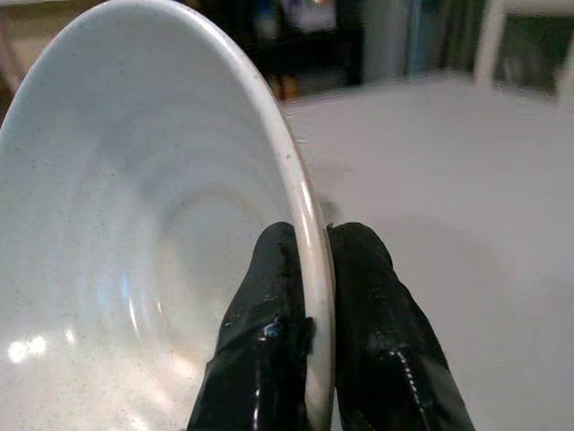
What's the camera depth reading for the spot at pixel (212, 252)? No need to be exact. ~0.13 m
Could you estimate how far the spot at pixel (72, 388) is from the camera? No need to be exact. ~0.14 m
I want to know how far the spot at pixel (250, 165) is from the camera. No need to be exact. ~0.11 m
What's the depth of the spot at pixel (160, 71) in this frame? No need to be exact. ~0.11 m
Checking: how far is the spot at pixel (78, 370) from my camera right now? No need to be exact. ~0.15 m
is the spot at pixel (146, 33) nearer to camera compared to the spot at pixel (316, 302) nope
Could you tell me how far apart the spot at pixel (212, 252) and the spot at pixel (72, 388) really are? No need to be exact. ~0.08 m
